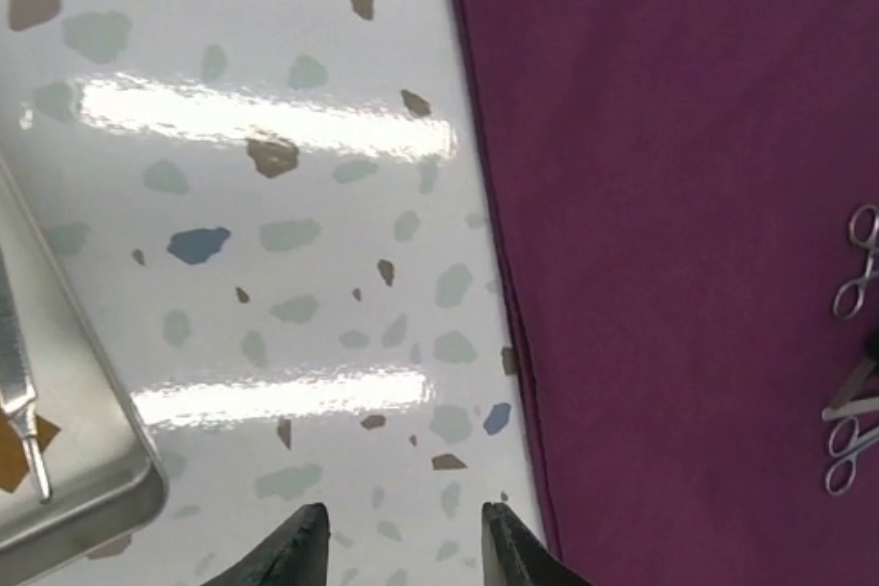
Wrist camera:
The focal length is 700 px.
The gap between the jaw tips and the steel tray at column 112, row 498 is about 133 millimetres.
